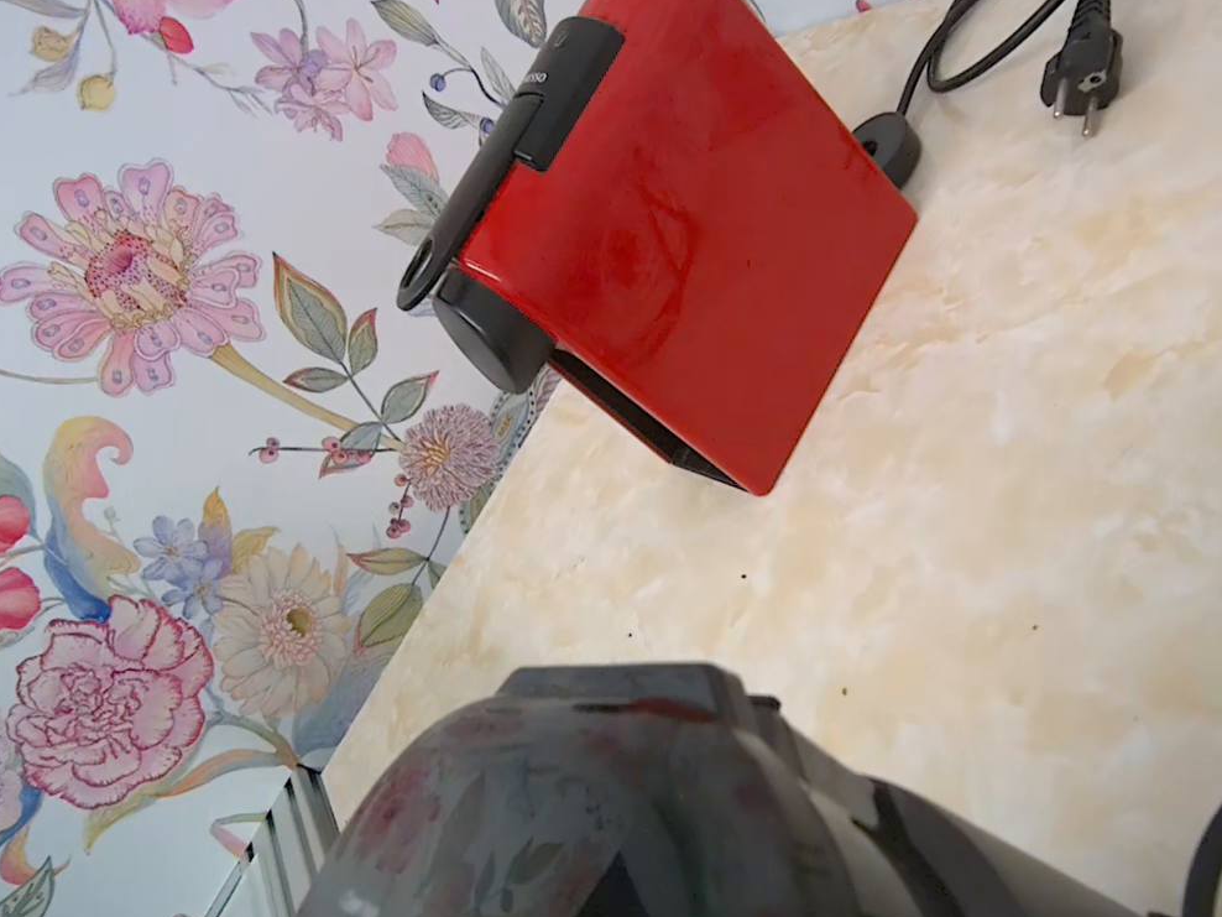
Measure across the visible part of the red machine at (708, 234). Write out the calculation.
Physical size ≈ 20.9 cm
Edge pixels: (502, 112), (859, 323)
Size in pixels = √((859 - 502)² + (323 - 112)²) = 415 px
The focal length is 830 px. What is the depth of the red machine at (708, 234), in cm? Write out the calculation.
Depth = focal length · physical size / size in pixels = 830 · 20.9 / 415 = 41.8 cm
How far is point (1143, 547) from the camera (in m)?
0.300
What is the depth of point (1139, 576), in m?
0.297
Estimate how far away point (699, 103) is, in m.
0.400
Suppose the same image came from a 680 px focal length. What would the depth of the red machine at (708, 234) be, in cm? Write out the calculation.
Depth = focal length · physical size / size in pixels = 680 · 20.9 / 415 = 34.2 cm
